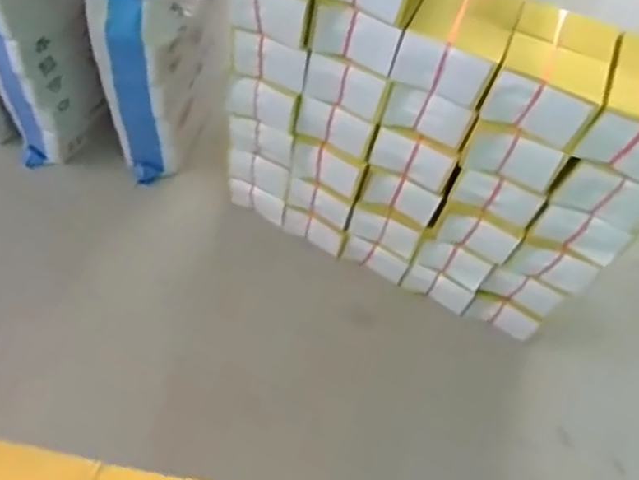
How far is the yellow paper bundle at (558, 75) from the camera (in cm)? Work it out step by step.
Edges: (577, 14), (531, 136)
True span: about 22.1 cm
Apparent span = sqrt((577 - 531)^2 + (136 - 14)^2) = 130 px
Focal length: about 630 px
Distance from the camera = focal length * true span / apparent span = 630 * 22.1 / 130 = 107.1 cm
